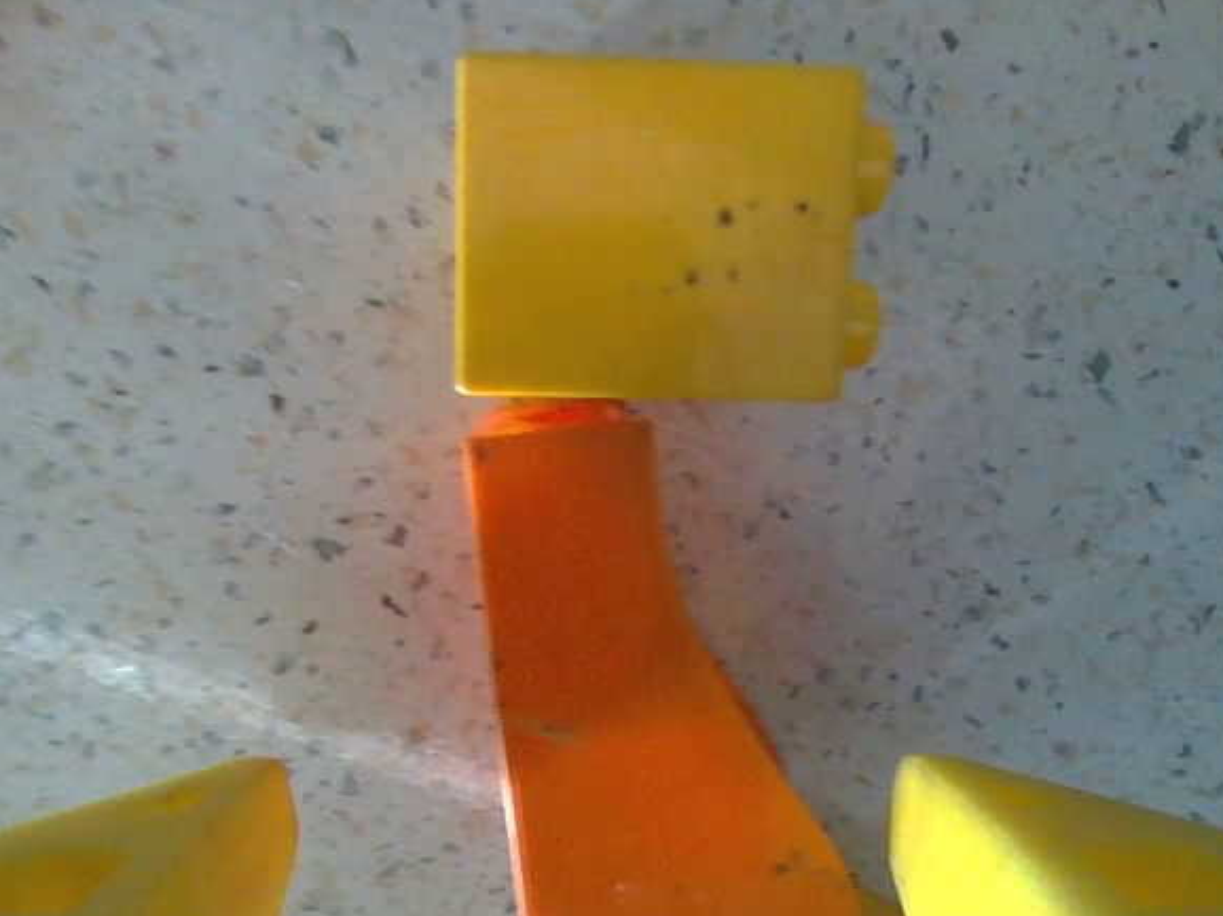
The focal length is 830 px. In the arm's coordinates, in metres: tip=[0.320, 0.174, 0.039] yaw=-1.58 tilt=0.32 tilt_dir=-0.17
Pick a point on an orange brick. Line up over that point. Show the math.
Orange brick: pixel (627, 716)
Where the gripper would land: (586, 777)
Gap right in the image ≈ 0.005 m
Gap up in the image ≈ 0.007 m
Image right, in the arm's axes = (cos(yaw), sin(yaw)) = (cos(-1.58), sin(-1.58)) = (-0.009, -1.000)
Image up, in the arm's axes = (-sin(yaw), cos(yaw)) = (1.000, -0.009)
Move = gap right × image right + gap up × image up = 0.005 × (-0.009, -1.000) + 0.007 × (1.000, -0.009) = (0.007, -0.005) m
Target = tip + move = (0.320, 0.174) + (0.007, -0.005) = (0.327, 0.169) m
Length of the move = √(0.007² + (-0.005)²) = 0.009 m
Lined up to begin with (within 0.02 m)? 0.009 < 0.02, so yes
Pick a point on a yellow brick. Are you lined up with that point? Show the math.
Yellow brick: pixel (659, 229)
Where the gripper would land: (586, 777)
Gap right in the image ≈ 0.007 m
Gap up in the image ≈ 0.060 m
Image right, in the arm's axes = (cos(yaw), sin(yaw)) = (cos(-1.58), sin(-1.58)) = (-0.009, -1.000)
Image up, in the arm's axes = (-sin(yaw), cos(yaw)) = (1.000, -0.009)
Move = gap right × image right + gap up × image up = 0.007 × (-0.009, -1.000) + 0.060 × (1.000, -0.009) = (0.060, -0.008) m
Target = tip + move = (0.320, 0.174) + (0.060, -0.008) = (0.380, 0.166) m
Length of the move = √(0.060² + (-0.008)²) = 0.061 m
Lined up (within 0.02 m)? 0.061 ≥ 0.02, so no
